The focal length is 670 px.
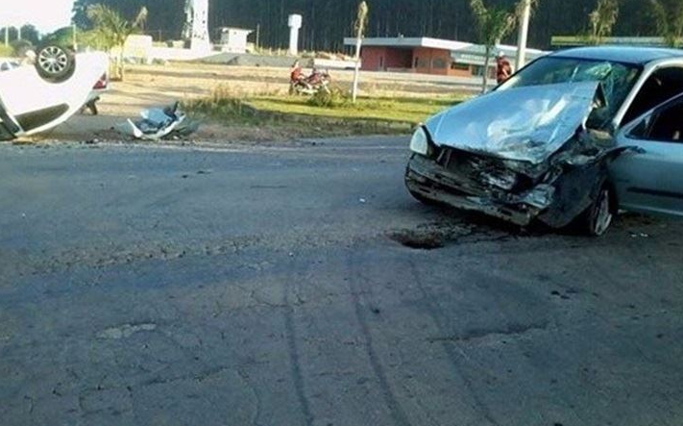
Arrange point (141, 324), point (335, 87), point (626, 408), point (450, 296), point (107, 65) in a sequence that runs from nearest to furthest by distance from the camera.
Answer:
point (626, 408), point (141, 324), point (450, 296), point (107, 65), point (335, 87)

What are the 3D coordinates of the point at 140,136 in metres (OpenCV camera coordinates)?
(-3.70, -1.42, 12.35)

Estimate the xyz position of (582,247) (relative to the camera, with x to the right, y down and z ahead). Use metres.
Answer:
(2.14, 0.31, 5.91)

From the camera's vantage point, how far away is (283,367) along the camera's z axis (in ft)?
11.2

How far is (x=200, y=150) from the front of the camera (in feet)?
36.0

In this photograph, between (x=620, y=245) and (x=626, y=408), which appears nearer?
(x=626, y=408)

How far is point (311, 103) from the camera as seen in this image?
22089 millimetres

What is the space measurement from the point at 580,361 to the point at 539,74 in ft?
14.6

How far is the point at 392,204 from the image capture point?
7189mm

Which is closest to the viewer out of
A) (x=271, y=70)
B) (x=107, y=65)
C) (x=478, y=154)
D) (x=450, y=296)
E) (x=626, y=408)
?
(x=626, y=408)

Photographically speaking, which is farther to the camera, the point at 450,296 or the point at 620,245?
the point at 620,245

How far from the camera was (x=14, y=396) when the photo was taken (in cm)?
303

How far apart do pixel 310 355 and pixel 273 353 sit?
200 mm

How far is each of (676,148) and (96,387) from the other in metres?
4.97

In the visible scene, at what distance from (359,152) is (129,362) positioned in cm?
867

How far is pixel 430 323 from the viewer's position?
408 centimetres

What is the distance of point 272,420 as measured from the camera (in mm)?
2936

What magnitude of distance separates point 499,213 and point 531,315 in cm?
180

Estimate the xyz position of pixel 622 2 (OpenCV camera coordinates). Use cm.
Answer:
(3098, -2324, 7319)

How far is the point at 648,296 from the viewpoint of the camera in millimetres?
4789

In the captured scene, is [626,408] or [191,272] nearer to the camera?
[626,408]

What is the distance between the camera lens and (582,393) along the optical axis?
3.33 meters

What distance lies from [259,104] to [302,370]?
57.0ft
